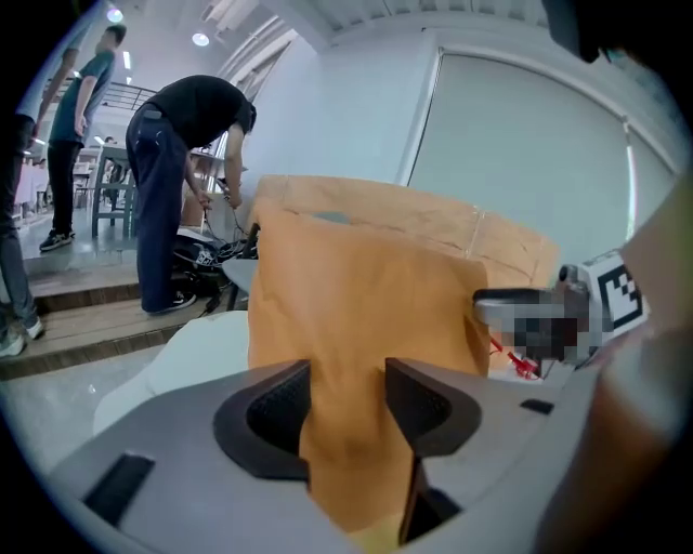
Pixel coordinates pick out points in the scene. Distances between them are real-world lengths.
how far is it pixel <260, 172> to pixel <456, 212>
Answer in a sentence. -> That's roughly 163.5cm.
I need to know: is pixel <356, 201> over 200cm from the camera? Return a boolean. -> false
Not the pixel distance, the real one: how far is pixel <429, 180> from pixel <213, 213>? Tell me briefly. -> Approximately 211.8cm.
